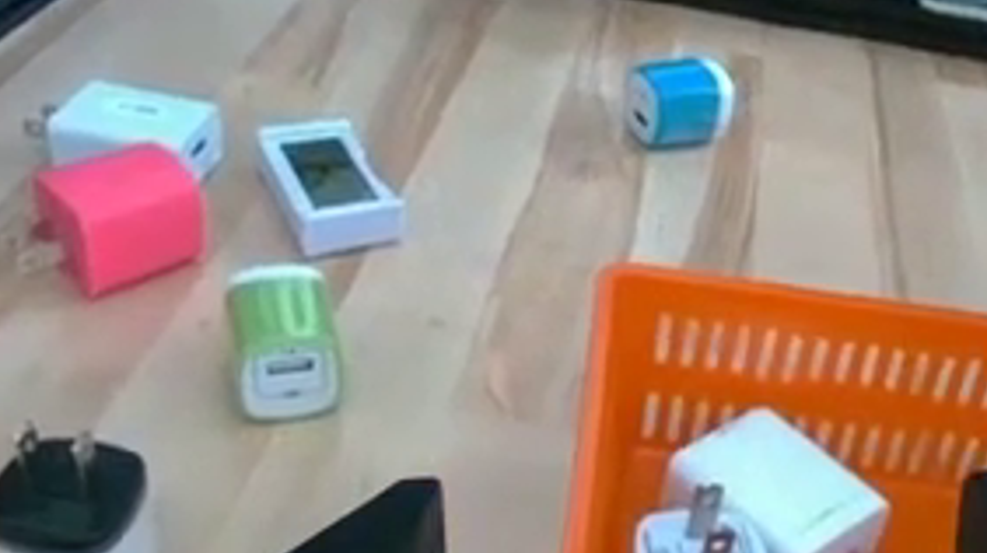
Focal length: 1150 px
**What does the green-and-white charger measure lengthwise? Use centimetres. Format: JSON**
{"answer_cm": 4.3}

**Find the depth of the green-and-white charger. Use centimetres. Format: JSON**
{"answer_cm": 31.9}

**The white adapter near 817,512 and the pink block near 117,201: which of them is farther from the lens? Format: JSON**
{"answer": "pink block"}

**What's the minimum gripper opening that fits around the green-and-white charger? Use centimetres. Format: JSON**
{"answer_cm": 2.7}

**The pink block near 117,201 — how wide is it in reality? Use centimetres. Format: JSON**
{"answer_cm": 4.2}

